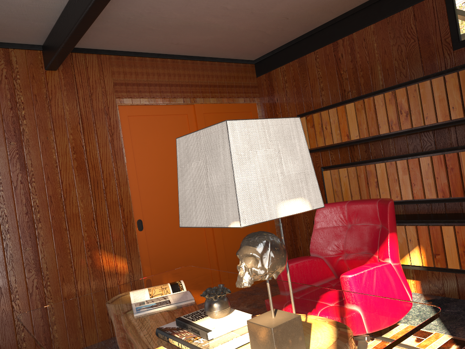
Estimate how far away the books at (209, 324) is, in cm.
155.0
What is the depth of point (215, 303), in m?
1.495
